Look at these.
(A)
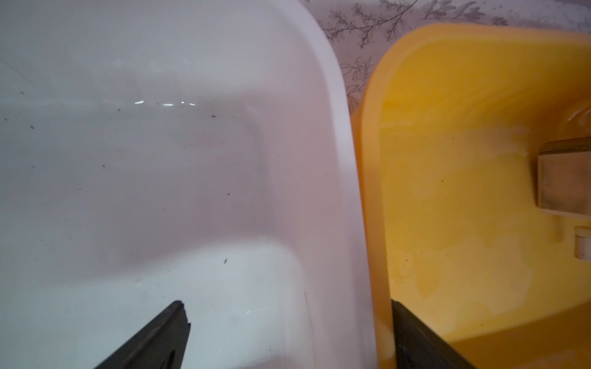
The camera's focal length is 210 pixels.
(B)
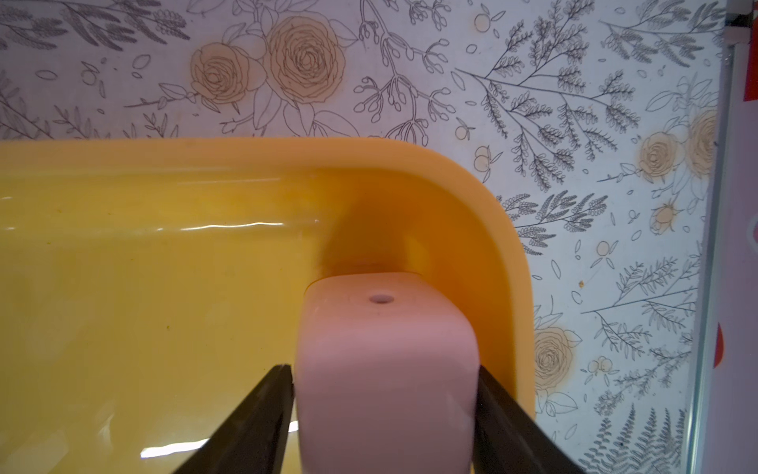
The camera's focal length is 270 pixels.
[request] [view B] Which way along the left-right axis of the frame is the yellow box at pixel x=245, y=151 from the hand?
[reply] Left.
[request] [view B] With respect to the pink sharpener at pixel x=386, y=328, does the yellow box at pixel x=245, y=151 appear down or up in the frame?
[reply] Up.
